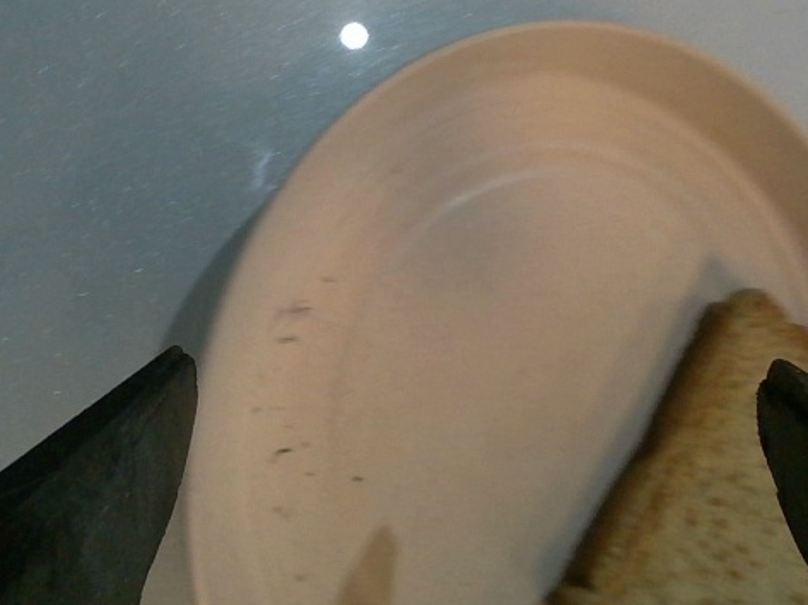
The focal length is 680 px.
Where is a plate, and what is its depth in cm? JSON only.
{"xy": [446, 328], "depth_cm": 18.3}
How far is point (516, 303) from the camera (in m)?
0.193
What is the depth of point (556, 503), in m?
0.187
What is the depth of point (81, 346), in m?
0.165
